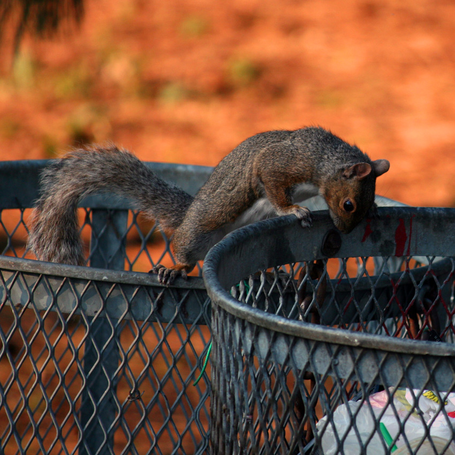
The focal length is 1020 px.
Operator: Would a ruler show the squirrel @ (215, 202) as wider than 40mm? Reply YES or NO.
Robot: YES
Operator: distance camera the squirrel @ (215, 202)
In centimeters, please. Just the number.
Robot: 105.8
